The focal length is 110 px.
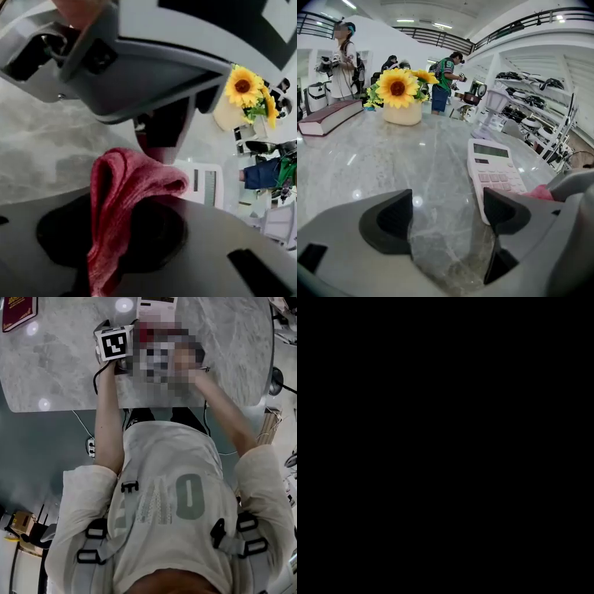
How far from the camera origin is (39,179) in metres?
0.078

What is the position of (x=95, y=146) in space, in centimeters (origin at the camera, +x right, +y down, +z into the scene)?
(-5.8, -0.1, 11.6)

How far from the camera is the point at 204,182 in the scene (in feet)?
0.553

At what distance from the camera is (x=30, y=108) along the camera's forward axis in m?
0.075

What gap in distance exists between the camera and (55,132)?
0.092 meters

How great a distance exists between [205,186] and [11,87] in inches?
11.37

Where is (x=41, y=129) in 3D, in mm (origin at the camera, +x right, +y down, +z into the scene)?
(-108, -16, 82)

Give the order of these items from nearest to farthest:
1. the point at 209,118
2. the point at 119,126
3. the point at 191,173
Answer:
1. the point at 119,126
2. the point at 191,173
3. the point at 209,118

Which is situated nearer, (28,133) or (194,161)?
(28,133)

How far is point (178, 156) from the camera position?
0.188m

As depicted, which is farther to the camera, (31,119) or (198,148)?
(198,148)

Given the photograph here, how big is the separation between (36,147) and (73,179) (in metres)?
0.050

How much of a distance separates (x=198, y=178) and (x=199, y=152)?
0.075 metres

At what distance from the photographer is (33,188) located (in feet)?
0.241

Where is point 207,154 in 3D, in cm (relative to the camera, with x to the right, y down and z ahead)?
(12.5, 1.5, 24.6)

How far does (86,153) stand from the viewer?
110 mm

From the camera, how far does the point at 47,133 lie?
0.284ft

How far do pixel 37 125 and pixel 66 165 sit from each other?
0.176 ft

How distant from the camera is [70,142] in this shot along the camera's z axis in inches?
3.96

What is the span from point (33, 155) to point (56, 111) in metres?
0.056

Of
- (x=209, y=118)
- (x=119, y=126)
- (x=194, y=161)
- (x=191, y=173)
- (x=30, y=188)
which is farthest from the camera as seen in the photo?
(x=209, y=118)

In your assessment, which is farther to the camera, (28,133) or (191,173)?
(191,173)

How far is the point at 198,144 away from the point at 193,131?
0.095ft
